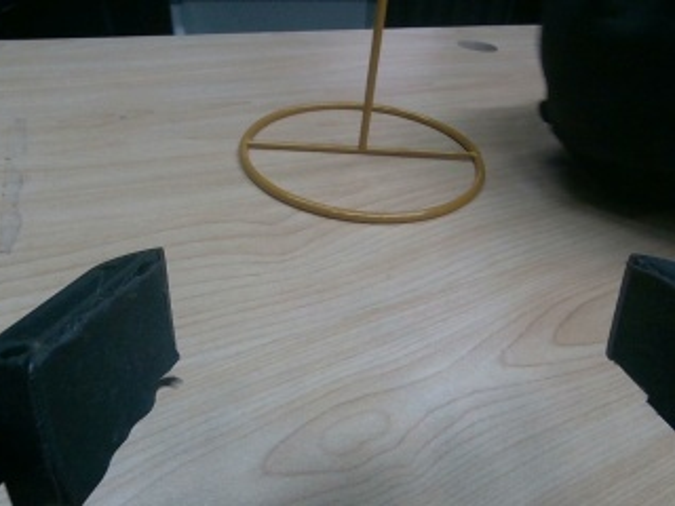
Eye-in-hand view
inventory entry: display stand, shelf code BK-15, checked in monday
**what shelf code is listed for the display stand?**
the shelf code listed is BK-15.

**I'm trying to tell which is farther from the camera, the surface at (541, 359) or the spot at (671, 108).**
Looking at the surface at (541, 359) and the spot at (671, 108), the one further back is the spot at (671, 108).

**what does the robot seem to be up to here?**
maybe approaching something on the table

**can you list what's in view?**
there's a yellowish wire stand with a round base, a black object on the right, a wood-grain tabletop and two dark gripper jaws.

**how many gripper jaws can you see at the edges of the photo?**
there are two gripper jaws.

